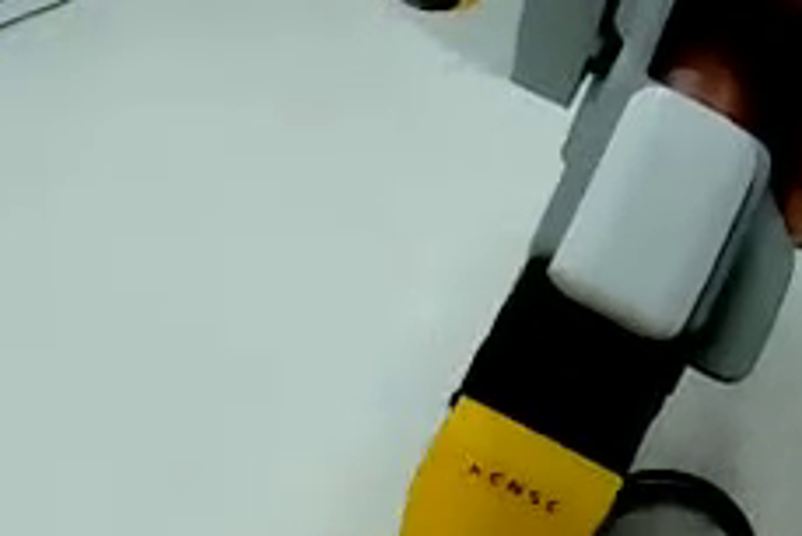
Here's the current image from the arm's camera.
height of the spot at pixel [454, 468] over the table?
6.1 centimetres.
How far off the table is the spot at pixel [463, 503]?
5.7 centimetres.
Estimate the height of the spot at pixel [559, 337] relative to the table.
7.8 centimetres.
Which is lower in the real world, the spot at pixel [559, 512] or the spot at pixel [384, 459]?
The spot at pixel [384, 459].
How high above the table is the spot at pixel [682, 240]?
9.4 centimetres.
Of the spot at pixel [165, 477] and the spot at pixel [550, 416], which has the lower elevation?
The spot at pixel [165, 477].
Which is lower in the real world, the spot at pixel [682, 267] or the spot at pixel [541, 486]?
The spot at pixel [541, 486].
